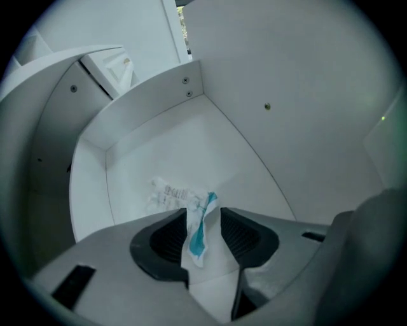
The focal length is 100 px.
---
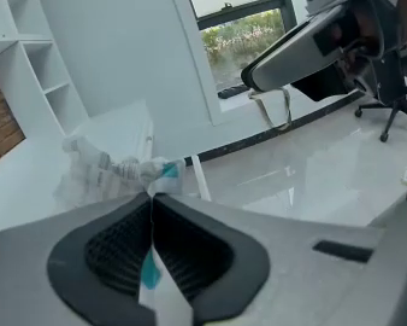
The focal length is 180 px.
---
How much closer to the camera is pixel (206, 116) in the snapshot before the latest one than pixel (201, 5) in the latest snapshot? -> 98.9 centimeters
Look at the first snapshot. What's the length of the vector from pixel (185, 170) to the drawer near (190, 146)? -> 4.1 centimeters
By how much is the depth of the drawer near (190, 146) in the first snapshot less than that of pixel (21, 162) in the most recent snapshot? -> 42.6 centimeters
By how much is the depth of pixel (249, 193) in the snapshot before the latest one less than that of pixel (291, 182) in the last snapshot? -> 118.5 centimeters
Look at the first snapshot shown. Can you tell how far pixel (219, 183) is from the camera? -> 14.0 centimeters
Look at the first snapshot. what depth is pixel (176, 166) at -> 15.1 centimeters
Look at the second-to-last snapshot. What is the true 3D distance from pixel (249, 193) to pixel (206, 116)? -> 15.5 centimeters
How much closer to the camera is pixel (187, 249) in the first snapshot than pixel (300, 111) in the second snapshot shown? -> 144.8 centimeters
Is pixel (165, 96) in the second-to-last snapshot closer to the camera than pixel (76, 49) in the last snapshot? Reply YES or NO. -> YES
